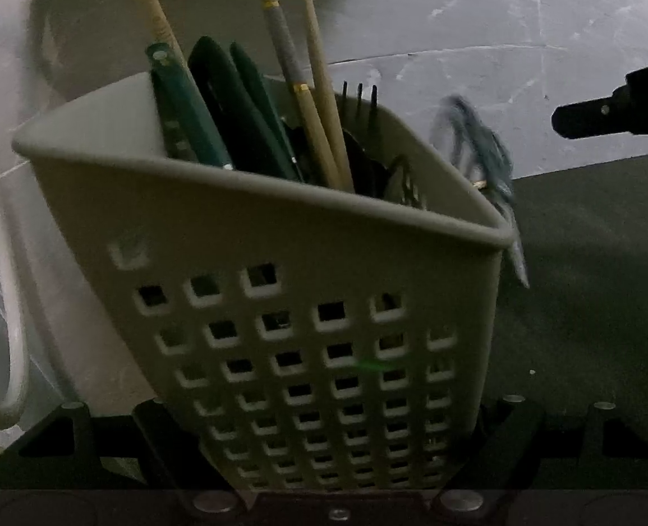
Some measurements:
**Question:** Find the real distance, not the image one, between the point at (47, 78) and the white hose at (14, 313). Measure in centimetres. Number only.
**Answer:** 20.5

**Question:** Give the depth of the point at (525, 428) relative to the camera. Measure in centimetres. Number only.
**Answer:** 7.8

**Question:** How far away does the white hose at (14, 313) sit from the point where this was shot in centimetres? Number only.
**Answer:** 29.9

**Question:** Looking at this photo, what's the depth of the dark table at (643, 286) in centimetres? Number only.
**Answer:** 24.1

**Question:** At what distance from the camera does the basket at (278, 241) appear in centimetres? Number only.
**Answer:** 6.5

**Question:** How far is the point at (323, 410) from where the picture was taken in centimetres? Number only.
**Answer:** 8.5

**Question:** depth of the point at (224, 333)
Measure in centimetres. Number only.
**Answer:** 7.7

